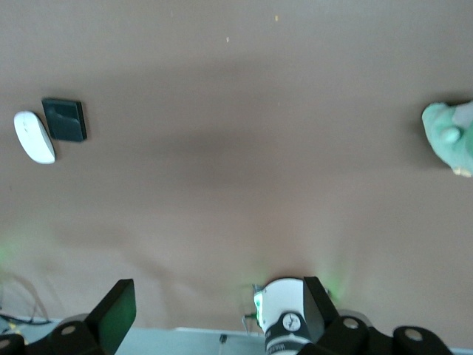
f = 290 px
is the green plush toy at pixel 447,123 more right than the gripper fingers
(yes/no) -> Yes.
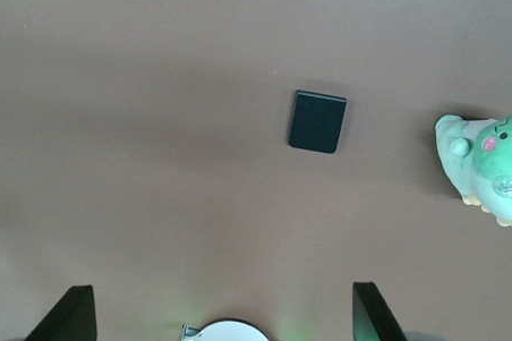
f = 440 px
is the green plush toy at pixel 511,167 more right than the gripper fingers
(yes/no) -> Yes.
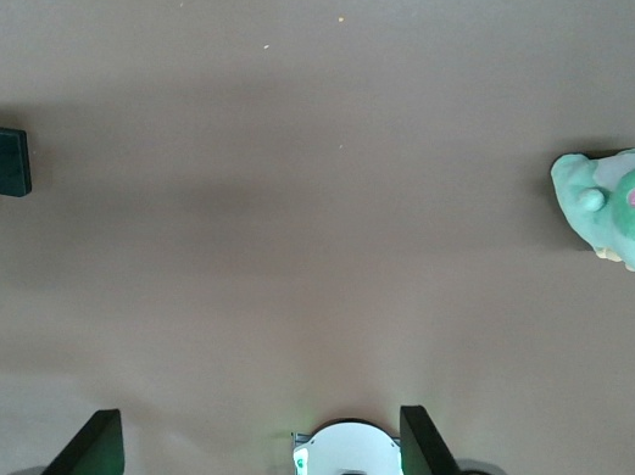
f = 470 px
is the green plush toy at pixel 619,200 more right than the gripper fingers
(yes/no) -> Yes.
